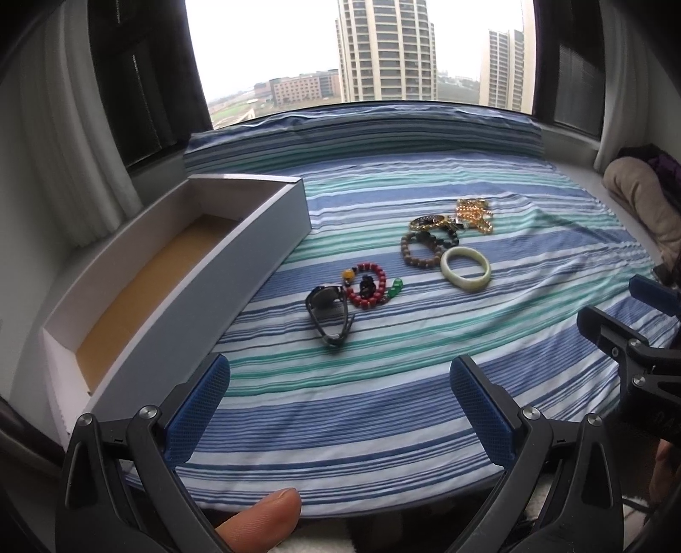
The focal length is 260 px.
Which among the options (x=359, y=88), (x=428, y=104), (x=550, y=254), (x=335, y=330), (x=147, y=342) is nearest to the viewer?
(x=147, y=342)

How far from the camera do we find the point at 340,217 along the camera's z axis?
1.548ft

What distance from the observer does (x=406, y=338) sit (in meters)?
0.29

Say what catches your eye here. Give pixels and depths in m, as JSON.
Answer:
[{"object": "long open box", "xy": [170, 272], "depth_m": 0.421}]

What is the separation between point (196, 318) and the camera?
271mm

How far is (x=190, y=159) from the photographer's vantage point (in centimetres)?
63.1

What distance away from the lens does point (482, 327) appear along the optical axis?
283 millimetres

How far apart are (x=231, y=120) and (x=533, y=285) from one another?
0.94 m

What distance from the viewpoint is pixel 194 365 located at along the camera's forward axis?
28.1 centimetres

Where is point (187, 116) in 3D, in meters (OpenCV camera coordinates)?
(-0.501, -0.547, 0.637)

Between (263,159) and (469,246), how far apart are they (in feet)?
1.89

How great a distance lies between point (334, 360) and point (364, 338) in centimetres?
4.5

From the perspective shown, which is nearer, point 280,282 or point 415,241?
point 280,282

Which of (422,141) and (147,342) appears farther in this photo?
(422,141)

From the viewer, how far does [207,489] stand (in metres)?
0.18

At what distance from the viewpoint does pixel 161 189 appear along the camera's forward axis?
0.68 metres

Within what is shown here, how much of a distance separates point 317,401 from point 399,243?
27.0cm

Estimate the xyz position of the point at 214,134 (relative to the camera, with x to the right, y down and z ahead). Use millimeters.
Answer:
(-377, -448, 646)
